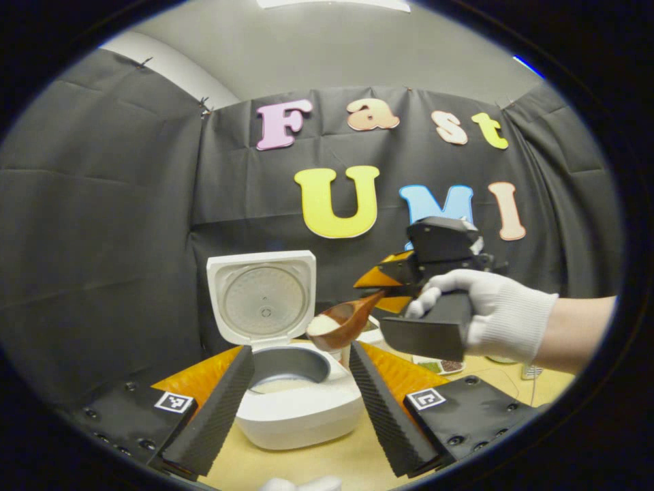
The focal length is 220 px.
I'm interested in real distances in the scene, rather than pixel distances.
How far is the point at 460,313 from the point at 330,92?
53.15 inches

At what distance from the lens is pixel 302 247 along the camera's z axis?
3.022 ft

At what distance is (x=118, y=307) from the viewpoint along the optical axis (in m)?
0.458

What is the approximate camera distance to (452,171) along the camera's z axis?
875mm

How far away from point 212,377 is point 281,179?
38.00 inches

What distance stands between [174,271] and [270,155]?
2.490ft

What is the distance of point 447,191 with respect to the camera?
0.875 meters

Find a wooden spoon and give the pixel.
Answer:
[346, 322]

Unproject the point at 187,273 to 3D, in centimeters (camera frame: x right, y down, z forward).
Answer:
(-64.0, 14.9, 84.9)

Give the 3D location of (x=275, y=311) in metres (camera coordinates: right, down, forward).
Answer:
(-0.130, 0.196, 0.528)

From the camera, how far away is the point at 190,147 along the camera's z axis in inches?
34.52

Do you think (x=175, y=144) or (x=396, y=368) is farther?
(x=175, y=144)

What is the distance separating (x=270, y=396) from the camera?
0.308 metres

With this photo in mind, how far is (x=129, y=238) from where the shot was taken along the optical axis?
551 mm

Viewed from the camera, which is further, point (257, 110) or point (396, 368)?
point (257, 110)

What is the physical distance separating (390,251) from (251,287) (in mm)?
616

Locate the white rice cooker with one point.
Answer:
(298, 409)

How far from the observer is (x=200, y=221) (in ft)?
3.035

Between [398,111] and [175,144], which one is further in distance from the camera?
[398,111]
